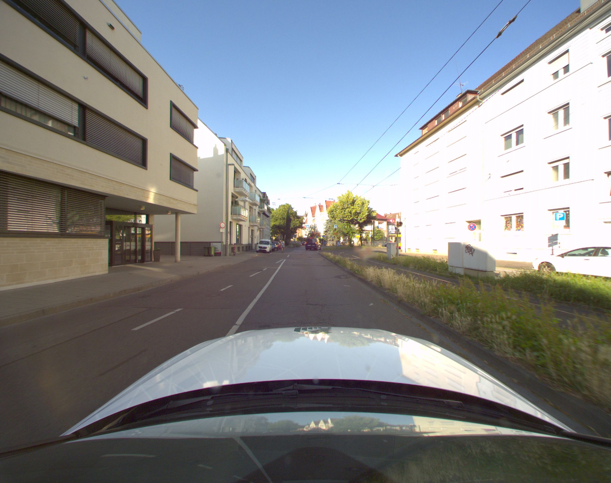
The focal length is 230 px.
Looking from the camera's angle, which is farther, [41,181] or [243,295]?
[41,181]

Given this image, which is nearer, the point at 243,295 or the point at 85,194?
the point at 243,295

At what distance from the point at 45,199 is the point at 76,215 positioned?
3.18 ft

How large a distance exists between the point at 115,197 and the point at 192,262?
20.9ft

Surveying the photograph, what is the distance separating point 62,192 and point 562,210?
24.7 m

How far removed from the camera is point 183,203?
14.5 m

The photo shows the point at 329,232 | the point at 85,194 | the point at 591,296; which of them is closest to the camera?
the point at 591,296

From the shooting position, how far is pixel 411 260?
1393cm

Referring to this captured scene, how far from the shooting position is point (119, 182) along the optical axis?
387 inches

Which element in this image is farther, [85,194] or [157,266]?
[157,266]

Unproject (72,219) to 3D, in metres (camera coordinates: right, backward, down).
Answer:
(-8.82, -8.49, -0.77)

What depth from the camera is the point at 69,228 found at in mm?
8358

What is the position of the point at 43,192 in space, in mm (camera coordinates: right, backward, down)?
(-8730, -7480, -1546)

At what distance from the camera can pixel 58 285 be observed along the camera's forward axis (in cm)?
759

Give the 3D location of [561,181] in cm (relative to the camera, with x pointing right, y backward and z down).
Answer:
(1518, -1380, -347)

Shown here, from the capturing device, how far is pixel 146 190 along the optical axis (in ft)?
37.0

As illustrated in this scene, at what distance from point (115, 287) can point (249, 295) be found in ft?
15.8

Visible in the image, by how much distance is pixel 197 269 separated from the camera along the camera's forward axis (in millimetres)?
12212

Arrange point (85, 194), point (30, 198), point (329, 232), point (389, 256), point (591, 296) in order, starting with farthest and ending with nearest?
1. point (329, 232)
2. point (389, 256)
3. point (85, 194)
4. point (30, 198)
5. point (591, 296)

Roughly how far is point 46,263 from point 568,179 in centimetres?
2502

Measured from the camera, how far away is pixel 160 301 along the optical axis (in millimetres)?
6127

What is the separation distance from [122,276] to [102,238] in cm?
206

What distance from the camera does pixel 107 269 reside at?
1001 cm
